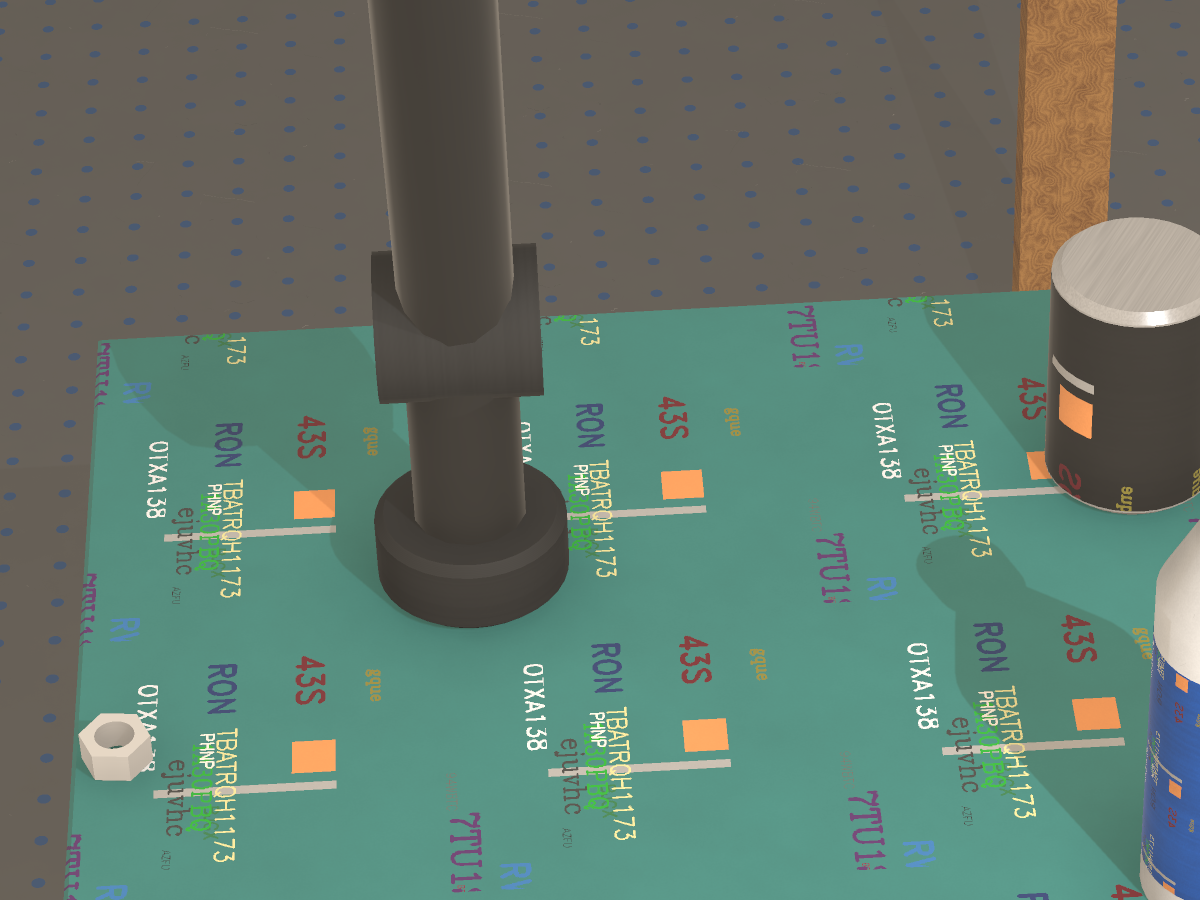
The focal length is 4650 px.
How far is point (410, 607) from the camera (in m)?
1.96
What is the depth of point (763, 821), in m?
1.86
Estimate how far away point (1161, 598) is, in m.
1.73
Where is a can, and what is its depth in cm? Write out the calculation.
Pixel: (1125, 366)
Endpoints: (1122, 218), (1122, 513)
Span in pixels = 513 − 218 = 295 px
Actual span ≈ 12.7 cm
Distance = focal length × actual span / span in pixels = 4650 × 12.7 / 295 = 200.2 cm
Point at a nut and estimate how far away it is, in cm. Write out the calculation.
Pixel: (111, 736)
Endpoints: (80, 747), (151, 747)
Span in pixels = 151 − 80 = 71 px
Actual span ≈ 2.9 cm
Distance = focal length × actual span / span in pixels = 4650 × 2.9 / 71 = 189.9 cm
